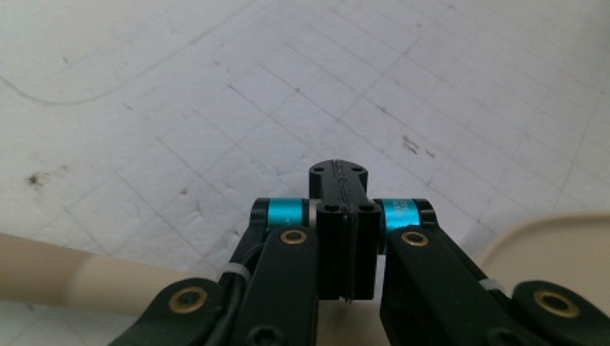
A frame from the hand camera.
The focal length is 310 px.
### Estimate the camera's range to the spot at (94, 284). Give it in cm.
About 9.2 centimetres

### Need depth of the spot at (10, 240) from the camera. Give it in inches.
About 3.4 inches

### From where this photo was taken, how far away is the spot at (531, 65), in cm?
About 17.2 centimetres

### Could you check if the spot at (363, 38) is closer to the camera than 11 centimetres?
No

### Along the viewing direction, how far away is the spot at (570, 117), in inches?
About 6.2 inches

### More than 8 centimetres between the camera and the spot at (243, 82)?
Yes

